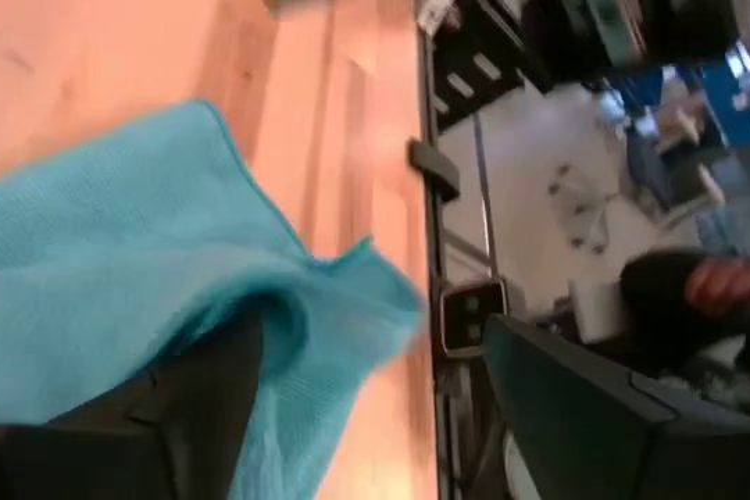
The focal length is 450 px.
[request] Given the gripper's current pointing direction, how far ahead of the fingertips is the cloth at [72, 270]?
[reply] 4.7 cm in the pointing direction.
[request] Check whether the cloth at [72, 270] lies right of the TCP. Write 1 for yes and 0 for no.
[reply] 0
